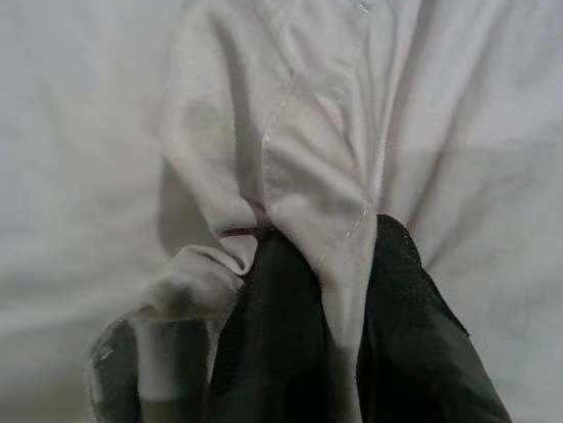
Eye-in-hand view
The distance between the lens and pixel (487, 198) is 9.6 cm.
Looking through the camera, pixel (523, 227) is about 9.4 cm away.
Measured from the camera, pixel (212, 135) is 8.5 cm away.
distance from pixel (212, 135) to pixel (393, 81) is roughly 5.4 cm
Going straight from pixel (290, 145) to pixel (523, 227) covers 6.0 cm.
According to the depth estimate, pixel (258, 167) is 8.2 cm from the camera.
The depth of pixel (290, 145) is 7.8 cm.
